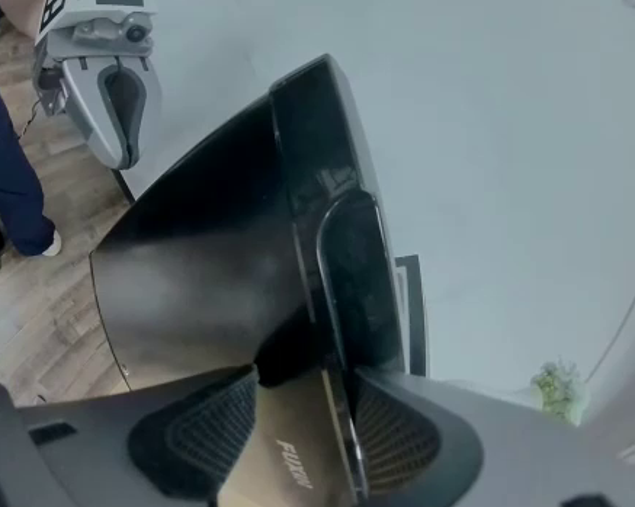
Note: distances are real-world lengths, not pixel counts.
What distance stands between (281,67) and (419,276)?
58.5cm

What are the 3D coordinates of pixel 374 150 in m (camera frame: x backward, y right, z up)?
(-0.519, 0.144, 0.259)

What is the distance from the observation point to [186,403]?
59 millimetres

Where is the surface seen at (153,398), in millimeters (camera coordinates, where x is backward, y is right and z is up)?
(-55, -56, -51)

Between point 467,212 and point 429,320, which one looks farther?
point 429,320

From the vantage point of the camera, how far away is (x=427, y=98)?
0.415 m

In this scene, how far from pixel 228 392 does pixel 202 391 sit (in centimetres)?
1.7

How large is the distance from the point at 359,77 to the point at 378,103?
3.00 inches

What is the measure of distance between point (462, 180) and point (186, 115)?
0.856 meters

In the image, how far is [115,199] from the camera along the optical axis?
0.886 m

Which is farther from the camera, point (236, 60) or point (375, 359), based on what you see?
point (236, 60)

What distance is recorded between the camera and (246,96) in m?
0.525

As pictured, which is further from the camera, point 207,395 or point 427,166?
point 427,166

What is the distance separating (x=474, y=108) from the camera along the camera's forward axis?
1.281 feet

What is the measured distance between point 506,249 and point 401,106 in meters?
0.481

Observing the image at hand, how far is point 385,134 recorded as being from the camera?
0.490m

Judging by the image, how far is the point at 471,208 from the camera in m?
0.512

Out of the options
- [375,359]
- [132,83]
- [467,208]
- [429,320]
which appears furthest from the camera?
[429,320]

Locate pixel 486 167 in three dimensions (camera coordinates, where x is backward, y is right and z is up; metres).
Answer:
(-0.450, 0.413, 0.209)

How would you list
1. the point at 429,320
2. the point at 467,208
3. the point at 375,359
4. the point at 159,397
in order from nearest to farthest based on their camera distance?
1. the point at 159,397
2. the point at 375,359
3. the point at 467,208
4. the point at 429,320

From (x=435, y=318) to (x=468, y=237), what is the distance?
1.095 feet

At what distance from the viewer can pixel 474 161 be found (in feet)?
1.489

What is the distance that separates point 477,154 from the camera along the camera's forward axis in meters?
0.442
